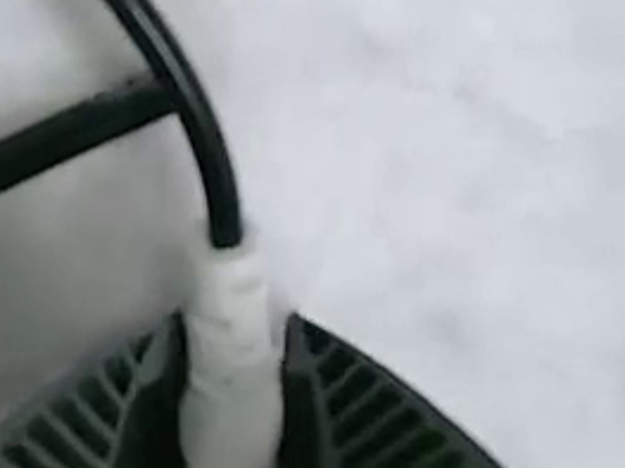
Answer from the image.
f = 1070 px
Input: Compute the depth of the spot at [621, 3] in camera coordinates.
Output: That's 110 mm.
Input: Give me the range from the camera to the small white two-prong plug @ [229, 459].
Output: It's roughly 120 mm from the lens.
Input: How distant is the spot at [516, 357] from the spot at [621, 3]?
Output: I'd say 47 mm.
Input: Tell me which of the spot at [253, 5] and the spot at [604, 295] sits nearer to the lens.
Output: The spot at [253, 5] is in front.
